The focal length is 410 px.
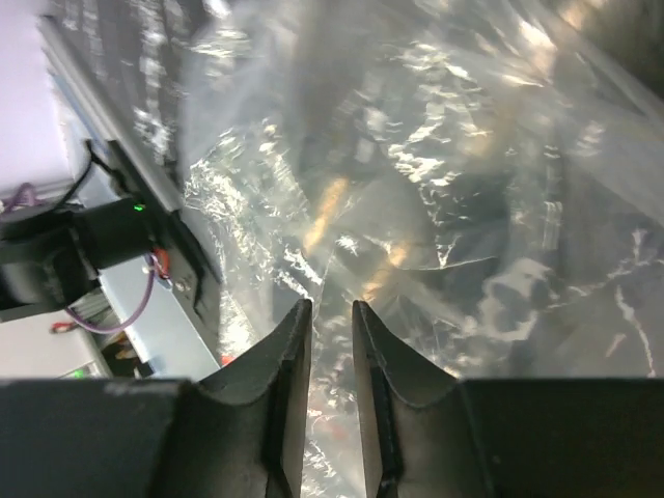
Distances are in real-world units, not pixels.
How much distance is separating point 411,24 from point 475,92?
36 millimetres

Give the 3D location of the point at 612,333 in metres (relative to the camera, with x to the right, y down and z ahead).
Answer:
(0.091, 0.026, 0.133)

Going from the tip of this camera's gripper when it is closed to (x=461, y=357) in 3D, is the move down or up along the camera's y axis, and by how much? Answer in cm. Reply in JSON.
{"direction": "down", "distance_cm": 2.8}

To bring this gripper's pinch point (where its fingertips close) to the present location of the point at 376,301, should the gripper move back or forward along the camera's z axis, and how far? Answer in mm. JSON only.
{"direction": "forward", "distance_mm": 68}

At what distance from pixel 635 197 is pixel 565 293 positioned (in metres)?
0.039

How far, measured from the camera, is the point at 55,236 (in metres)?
0.340

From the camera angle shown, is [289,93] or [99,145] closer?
[289,93]

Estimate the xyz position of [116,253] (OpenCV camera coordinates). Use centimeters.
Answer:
(-21.3, 0.0, 39.1)

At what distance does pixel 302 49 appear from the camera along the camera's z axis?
0.189m

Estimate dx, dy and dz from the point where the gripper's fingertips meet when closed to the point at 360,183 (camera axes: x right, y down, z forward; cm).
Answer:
(1.3, -5.3, 4.4)

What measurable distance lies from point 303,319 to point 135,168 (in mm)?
377

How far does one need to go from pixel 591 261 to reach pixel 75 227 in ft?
1.289

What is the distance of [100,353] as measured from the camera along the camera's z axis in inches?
88.49

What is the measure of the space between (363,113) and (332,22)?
0.040 m

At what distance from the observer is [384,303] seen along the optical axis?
0.698 feet

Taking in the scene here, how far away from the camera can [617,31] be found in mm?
105

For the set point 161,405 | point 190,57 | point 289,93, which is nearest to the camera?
point 161,405

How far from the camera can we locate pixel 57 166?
0.669 metres

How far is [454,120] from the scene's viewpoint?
5.79 inches

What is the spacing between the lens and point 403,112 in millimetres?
162

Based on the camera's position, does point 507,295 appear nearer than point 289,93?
Yes

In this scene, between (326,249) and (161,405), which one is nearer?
(161,405)

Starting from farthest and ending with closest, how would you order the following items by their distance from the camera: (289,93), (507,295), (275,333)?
(289,93), (507,295), (275,333)

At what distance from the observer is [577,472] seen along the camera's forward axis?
2.9cm

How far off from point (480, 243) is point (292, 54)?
127 mm

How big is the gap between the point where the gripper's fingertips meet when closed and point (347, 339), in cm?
10.3

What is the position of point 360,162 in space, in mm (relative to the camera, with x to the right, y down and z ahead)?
(11, -42, 189)
